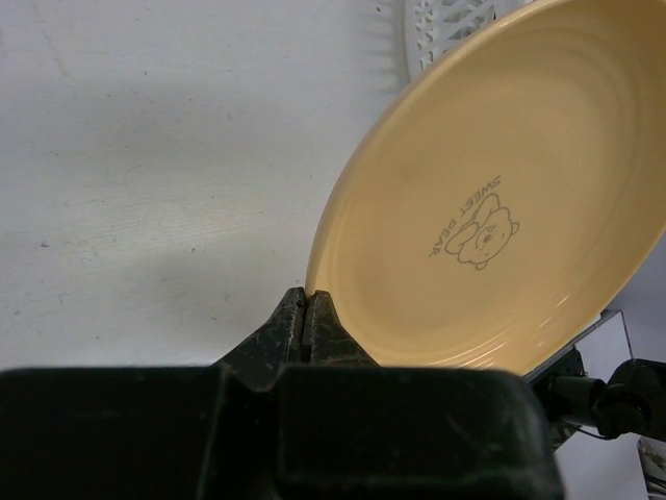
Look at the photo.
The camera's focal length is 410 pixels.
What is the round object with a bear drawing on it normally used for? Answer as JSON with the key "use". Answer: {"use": "serving or holding food"}
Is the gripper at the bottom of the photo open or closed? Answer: The gripper is closed, with its tips together at the plate's rim.
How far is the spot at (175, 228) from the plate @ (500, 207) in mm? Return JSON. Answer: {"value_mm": 225}
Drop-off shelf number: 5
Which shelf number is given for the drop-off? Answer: The drop-off shelf is number 5.
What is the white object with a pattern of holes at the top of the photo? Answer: A plastic basket
